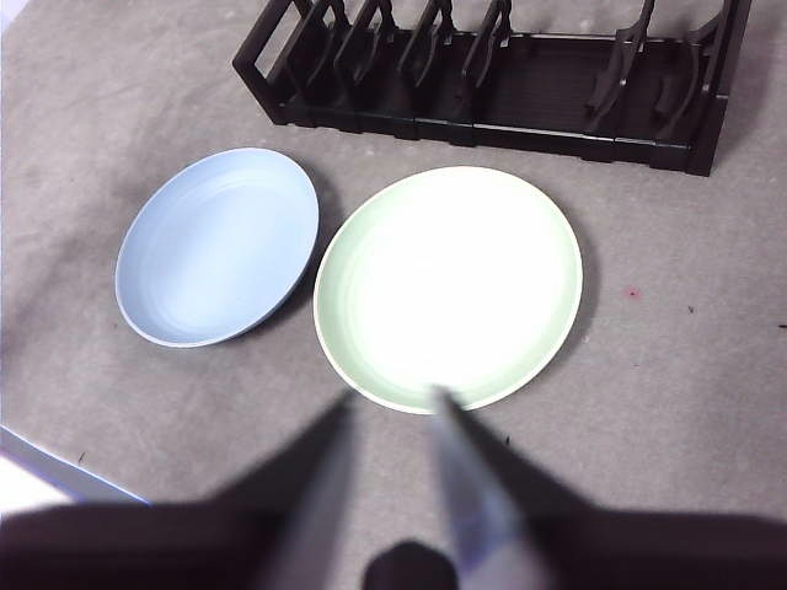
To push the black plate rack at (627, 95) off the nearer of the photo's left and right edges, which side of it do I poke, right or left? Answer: Left.
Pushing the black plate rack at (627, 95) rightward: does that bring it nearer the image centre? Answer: No.
